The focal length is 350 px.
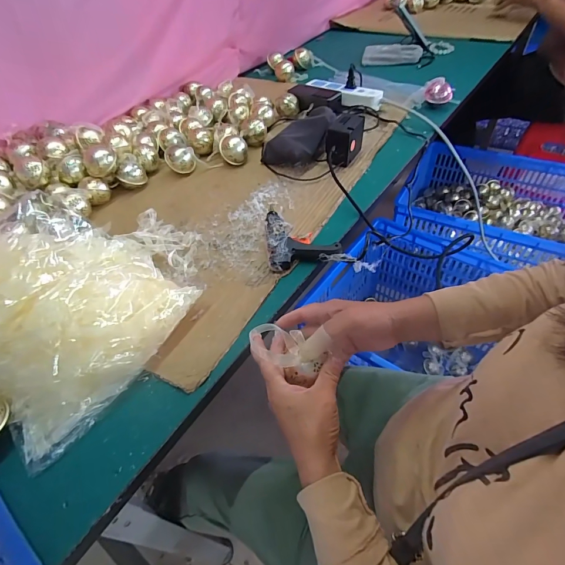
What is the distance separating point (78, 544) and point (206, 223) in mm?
459

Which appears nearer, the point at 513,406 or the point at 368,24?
the point at 513,406

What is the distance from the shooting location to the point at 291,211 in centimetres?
61.9

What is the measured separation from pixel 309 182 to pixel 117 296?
41.9 centimetres

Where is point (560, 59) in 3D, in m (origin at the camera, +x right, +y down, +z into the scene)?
(1.203, -0.966, 1.501)

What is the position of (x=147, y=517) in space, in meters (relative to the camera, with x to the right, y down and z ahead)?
(-0.192, 0.335, 0.493)

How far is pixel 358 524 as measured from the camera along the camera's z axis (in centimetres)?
28.9

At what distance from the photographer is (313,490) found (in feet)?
0.976

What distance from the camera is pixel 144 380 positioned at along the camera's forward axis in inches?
16.63

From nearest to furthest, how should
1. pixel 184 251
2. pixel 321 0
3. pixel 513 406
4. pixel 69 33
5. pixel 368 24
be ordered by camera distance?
pixel 513 406, pixel 184 251, pixel 69 33, pixel 321 0, pixel 368 24

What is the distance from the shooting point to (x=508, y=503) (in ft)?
0.628

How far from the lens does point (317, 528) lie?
0.936 feet

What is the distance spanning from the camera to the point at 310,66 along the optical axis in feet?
3.859

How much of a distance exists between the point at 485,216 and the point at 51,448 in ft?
5.296

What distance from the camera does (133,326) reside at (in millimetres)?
410

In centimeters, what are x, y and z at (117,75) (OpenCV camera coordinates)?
(-42.7, -53.5, 89.5)

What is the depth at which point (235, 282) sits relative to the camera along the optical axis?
513 mm

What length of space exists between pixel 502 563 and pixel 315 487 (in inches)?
6.00

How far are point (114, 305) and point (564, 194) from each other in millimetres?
1908

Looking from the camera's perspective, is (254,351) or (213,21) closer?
(254,351)

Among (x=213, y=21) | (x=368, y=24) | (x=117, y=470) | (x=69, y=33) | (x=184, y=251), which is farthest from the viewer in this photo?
(x=368, y=24)

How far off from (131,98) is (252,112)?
0.364 meters

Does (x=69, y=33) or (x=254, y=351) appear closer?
(x=254, y=351)
